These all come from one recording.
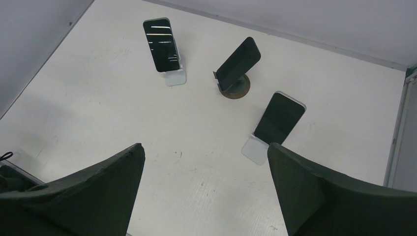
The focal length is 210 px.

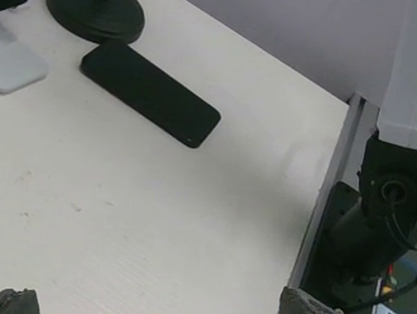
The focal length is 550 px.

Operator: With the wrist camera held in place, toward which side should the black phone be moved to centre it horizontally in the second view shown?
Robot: Right.
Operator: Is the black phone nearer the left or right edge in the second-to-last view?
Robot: Right.
